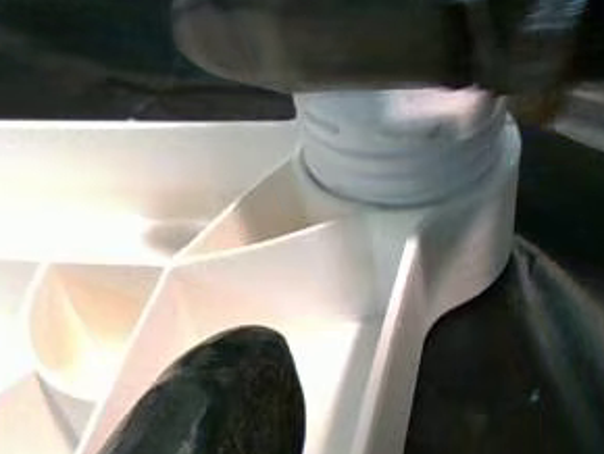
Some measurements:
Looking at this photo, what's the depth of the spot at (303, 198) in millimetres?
Somewhere near 204 millimeters.
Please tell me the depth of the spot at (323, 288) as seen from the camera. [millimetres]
Around 194 millimeters.
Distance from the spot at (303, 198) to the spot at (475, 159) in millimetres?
It's about 42 millimeters.
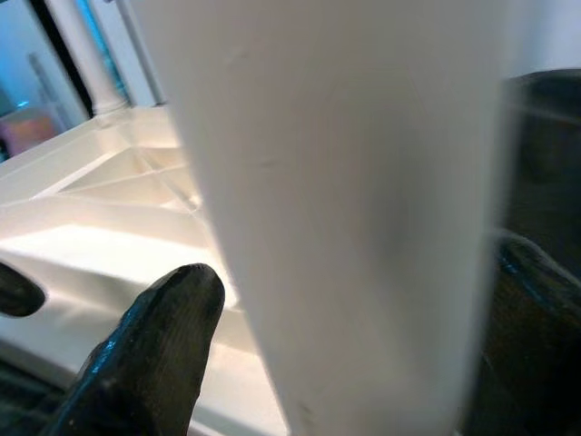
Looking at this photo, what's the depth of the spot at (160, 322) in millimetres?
Somewhere near 68 millimeters.
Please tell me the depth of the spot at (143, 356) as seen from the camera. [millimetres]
Around 63 millimeters.
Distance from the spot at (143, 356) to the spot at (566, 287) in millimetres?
It's about 75 millimeters.
